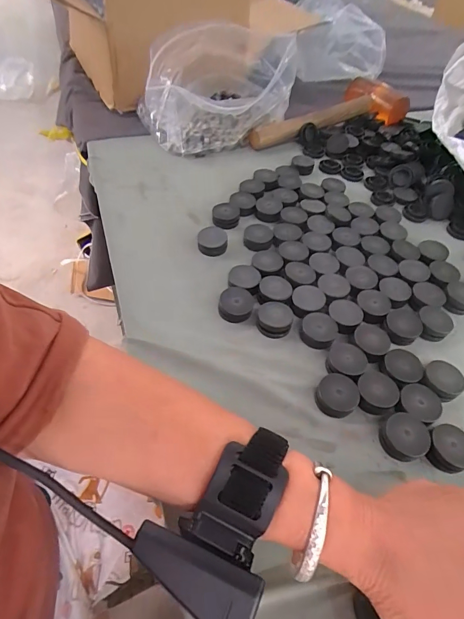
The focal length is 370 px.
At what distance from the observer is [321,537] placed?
17.7 centimetres

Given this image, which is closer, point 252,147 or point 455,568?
point 455,568

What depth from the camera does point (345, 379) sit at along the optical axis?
30.6 centimetres

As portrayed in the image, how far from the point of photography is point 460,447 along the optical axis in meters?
0.278

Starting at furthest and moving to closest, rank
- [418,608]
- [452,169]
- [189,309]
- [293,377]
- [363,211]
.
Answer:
[452,169], [363,211], [189,309], [293,377], [418,608]

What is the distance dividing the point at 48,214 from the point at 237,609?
1673 millimetres

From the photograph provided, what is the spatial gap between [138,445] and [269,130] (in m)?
0.535

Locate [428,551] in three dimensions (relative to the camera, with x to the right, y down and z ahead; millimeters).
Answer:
(91, 112, 170)

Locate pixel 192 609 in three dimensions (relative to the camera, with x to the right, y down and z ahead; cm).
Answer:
(-1.9, 14.5, 17.8)

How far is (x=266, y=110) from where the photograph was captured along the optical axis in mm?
582

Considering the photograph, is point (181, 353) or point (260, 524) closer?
point (260, 524)

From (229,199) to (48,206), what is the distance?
1.348 m

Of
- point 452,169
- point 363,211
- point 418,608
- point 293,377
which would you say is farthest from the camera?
point 452,169

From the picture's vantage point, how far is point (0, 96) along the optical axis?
2242 mm

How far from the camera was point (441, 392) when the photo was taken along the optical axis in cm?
31.2

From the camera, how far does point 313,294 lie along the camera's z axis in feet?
1.205

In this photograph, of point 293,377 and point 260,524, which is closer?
point 260,524

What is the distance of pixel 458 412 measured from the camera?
12.37 inches

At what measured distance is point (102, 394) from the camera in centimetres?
19.9

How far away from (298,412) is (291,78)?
1.626 feet

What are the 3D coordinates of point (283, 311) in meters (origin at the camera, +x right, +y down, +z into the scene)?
(0.050, 0.002, 0.353)

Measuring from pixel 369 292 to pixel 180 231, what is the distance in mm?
226

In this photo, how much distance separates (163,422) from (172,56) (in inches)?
21.47
